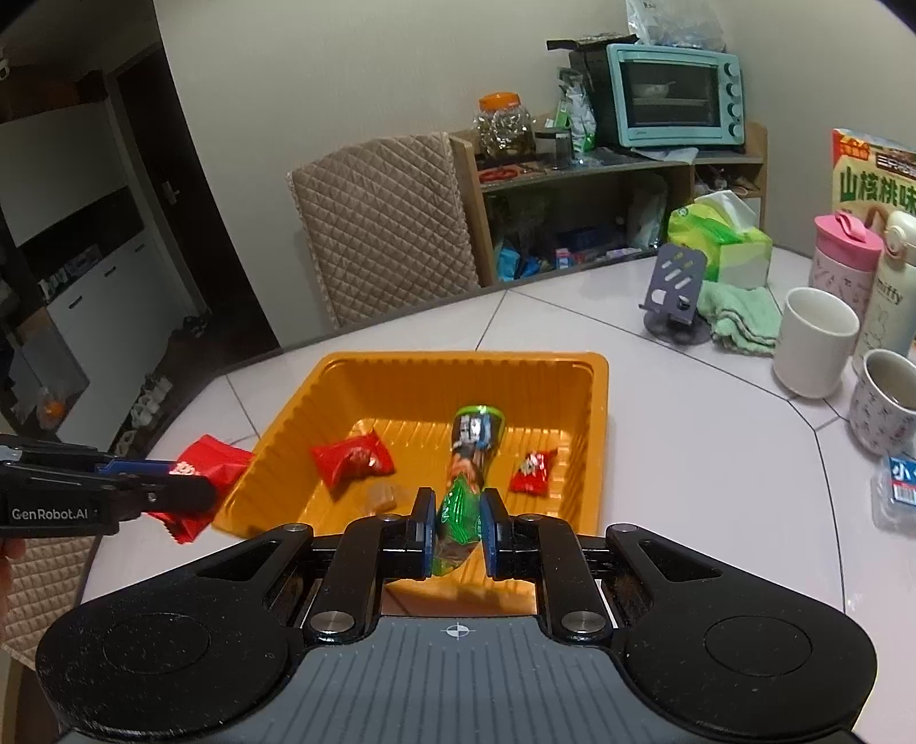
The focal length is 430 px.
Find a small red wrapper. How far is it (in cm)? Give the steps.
Location: (351, 458)
Edges: (318, 470), (387, 450)
Apparent size = √((387 - 318)² + (470 - 450)²) = 72 px
Physical size ≈ 6.4 cm
Distance = focal length × physical size / apparent size = 430 × 6.4 / 72 = 38.2 cm
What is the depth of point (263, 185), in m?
1.124
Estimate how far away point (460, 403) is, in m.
0.392
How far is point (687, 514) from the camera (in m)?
0.281
